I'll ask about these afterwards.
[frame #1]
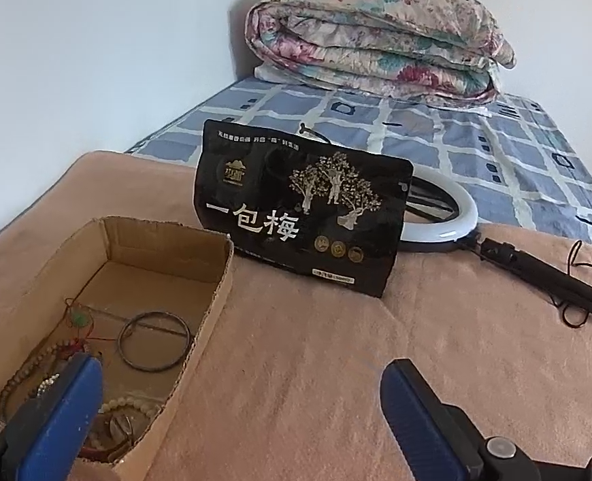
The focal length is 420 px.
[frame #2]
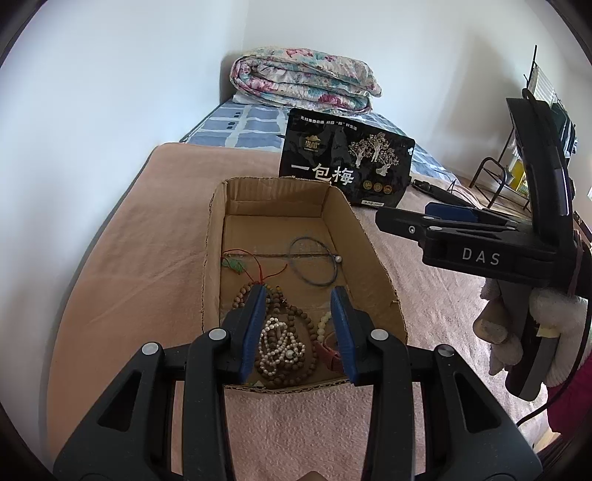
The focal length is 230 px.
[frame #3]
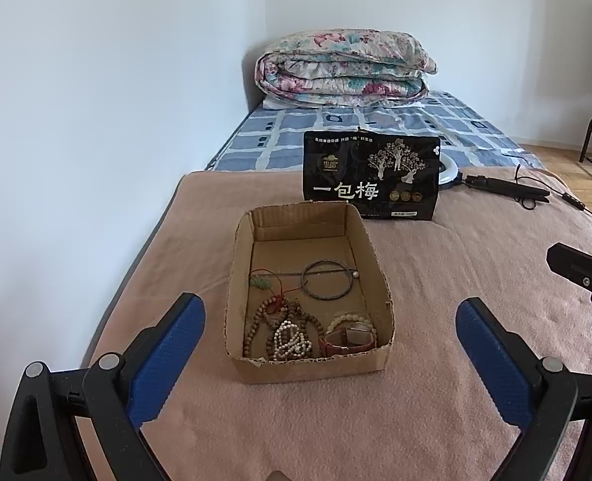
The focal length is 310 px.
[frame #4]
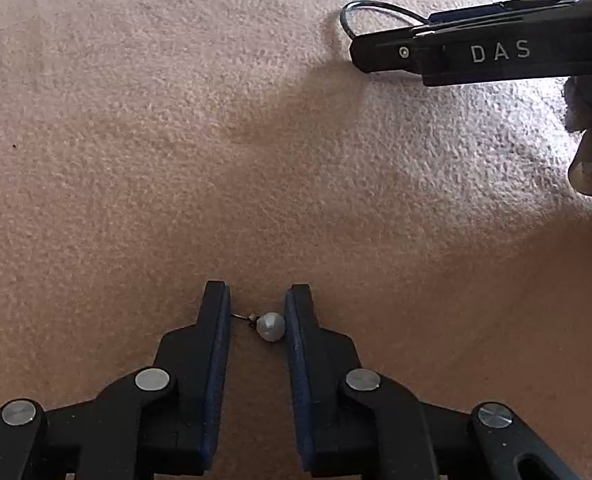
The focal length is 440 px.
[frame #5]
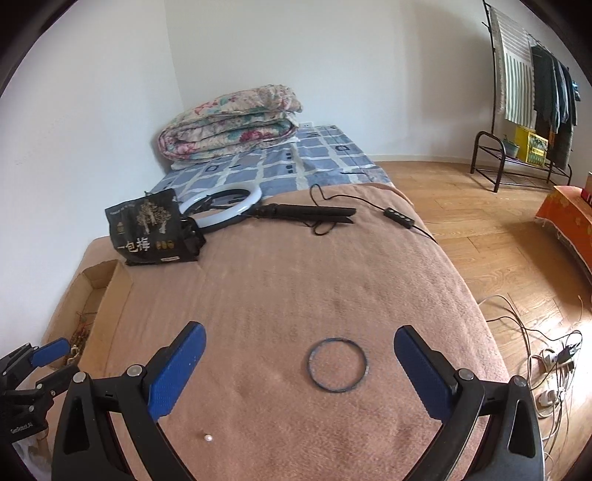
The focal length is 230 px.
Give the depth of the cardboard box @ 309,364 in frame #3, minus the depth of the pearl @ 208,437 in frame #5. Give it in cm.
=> 9.2cm
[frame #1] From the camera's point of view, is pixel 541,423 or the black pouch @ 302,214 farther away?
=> the black pouch @ 302,214
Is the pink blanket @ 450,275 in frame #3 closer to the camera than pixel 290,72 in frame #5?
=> yes
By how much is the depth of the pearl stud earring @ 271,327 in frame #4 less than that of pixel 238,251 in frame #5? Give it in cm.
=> 30.5cm
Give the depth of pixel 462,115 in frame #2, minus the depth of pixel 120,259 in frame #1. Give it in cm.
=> 94.1cm
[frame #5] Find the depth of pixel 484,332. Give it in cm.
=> around 22.8cm
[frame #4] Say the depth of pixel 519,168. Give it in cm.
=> around 18.2cm
